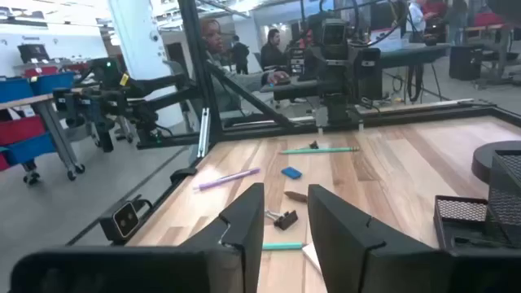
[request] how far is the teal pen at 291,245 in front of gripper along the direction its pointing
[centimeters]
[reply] 17.9
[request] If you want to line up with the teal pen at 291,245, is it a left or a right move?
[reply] right
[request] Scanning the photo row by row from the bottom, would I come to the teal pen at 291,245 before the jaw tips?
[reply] yes
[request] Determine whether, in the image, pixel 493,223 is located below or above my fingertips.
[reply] below
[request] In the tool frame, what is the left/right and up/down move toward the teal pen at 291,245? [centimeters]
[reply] right: 2.9 and down: 18.1
